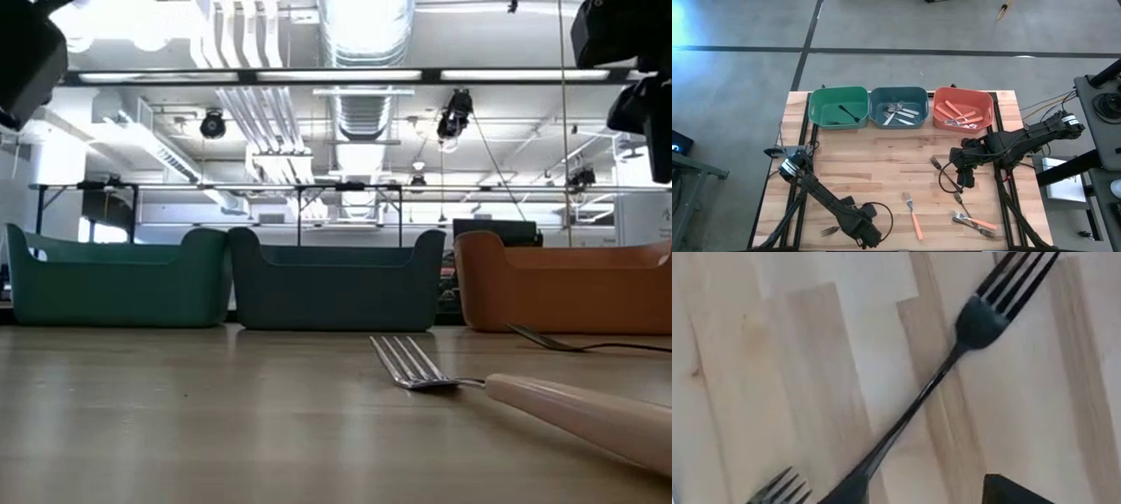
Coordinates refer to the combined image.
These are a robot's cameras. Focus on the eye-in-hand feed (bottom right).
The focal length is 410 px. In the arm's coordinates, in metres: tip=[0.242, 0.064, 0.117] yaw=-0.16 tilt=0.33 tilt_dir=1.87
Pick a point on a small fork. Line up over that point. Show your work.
Small fork: pixel (776, 501)
Spot straight below the gripper: (949, 446)
Gap right in the picture ~ -0.099 m
Gap up in the picture ~ -0.032 m
Picture right, in the arm's axes = (cos(yaw), sin(yaw)) = (cos(-0.16), sin(-0.16)) = (0.987, -0.159)
Picture up, in the arm's axes = (-sin(yaw), cos(yaw)) = (0.159, 0.987)
Move = gap right * picture right + gap up * picture up = -0.099 * (0.987, -0.159) + (-0.032) * (0.159, 0.987) = (-0.103, -0.016) m
Goal = tip + move = (0.242, 0.064) + (-0.103, -0.016) = (0.139, 0.048) m
Length of the move = sqrt((-0.103)**2 + (-0.016)**2) = 0.104 m
Already lined up (within 0.02 m)? 0.104 >= 0.02, so no
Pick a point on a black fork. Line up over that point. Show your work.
Black fork: pixel (1001, 290)
Spot straight below the gripper: (949, 446)
Gap right in the picture ~ 0.027 m
Gap up in the picture ~ 0.085 m
Picture right, in the arm's axes = (cos(yaw), sin(yaw)) = (cos(-0.16), sin(-0.16)) = (0.987, -0.159)
Picture up, in the arm's axes = (-sin(yaw), cos(yaw)) = (0.159, 0.987)
Move = gap right * picture right + gap up * picture up = 0.027 * (0.987, -0.159) + 0.085 * (0.159, 0.987) = (0.040, 0.080) m
Goal = tip + move = (0.242, 0.064) + (0.040, 0.080) = (0.282, 0.144) m
Length of the move = sqrt(0.040**2 + 0.080**2) = 0.089 m
Already lined up (within 0.02 m)? 0.089 >= 0.02, so no
